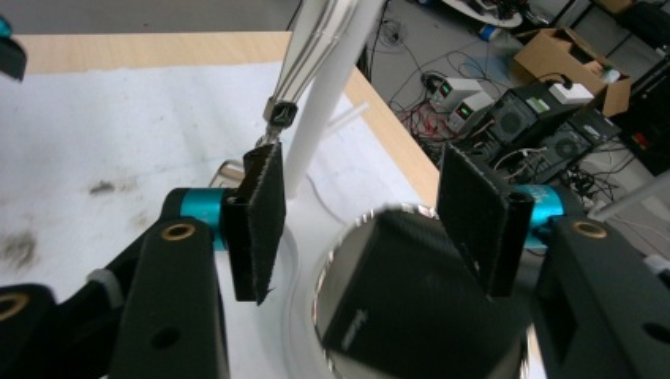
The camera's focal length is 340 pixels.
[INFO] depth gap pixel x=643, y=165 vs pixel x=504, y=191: 191.3 centimetres
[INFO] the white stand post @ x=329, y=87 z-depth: 21.7 centimetres
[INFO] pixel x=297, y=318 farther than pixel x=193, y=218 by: 17.4 centimetres
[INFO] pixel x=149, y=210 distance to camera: 27.3 centimetres
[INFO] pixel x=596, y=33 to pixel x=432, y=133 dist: 175.3 centimetres
